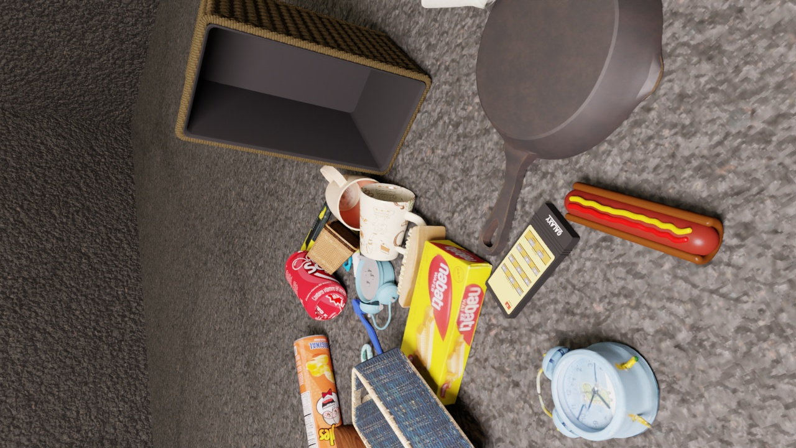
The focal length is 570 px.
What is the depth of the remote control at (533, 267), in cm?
64.1
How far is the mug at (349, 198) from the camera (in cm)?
91.4
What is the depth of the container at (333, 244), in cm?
90.8
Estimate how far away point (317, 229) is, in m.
1.082
